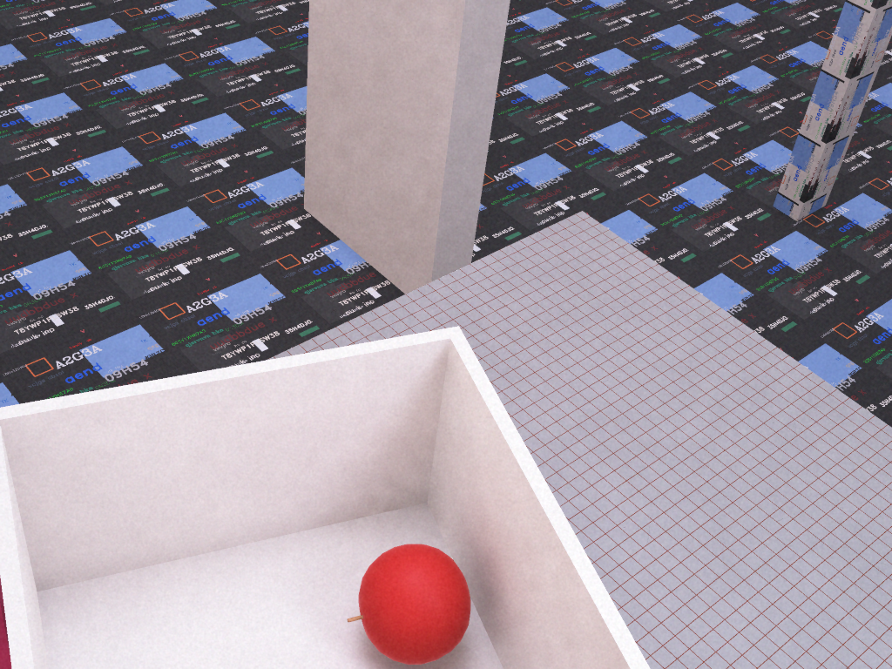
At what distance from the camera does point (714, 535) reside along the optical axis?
891 millimetres

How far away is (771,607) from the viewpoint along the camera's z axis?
0.846m

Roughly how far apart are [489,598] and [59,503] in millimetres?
285

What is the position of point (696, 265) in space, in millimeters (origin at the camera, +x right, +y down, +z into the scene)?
(561, -155, 2628)

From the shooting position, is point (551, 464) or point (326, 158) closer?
point (551, 464)

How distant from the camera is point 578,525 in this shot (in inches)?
34.82

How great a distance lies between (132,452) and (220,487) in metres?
0.074

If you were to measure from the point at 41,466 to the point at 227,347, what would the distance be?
157.5 cm

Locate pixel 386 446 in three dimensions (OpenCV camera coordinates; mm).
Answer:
(-42, 78, 819)

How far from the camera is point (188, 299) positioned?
236.9 centimetres

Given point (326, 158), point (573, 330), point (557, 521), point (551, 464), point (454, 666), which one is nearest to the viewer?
point (557, 521)

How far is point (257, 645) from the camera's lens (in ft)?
2.541

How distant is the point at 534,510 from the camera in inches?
26.85

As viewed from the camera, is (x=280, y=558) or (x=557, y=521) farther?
(x=280, y=558)

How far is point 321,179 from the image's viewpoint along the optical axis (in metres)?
2.520

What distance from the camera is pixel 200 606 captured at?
792 millimetres

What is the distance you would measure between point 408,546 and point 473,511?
0.052 meters

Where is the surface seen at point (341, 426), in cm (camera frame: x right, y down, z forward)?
(-7.0, 6.2, 78.8)

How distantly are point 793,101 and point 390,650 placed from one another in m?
2.808

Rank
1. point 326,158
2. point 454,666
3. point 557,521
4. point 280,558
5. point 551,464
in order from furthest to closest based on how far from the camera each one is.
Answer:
point 326,158, point 551,464, point 280,558, point 454,666, point 557,521

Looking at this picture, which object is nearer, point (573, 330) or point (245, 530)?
point (245, 530)

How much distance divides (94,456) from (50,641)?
13.6 centimetres

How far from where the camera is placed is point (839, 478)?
949mm
